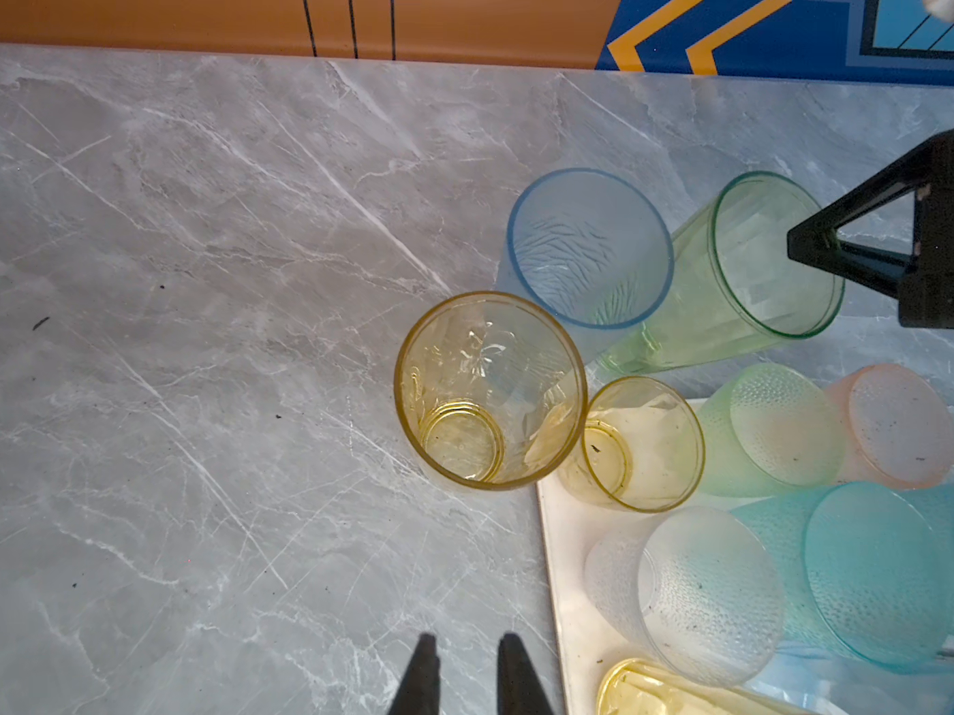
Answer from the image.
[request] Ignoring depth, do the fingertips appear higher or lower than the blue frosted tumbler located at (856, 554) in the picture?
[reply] lower
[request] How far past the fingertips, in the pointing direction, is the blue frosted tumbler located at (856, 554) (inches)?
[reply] ~4.0 in
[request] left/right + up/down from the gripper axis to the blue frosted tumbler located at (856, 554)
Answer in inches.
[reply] right by 7.4 in / down by 2.8 in
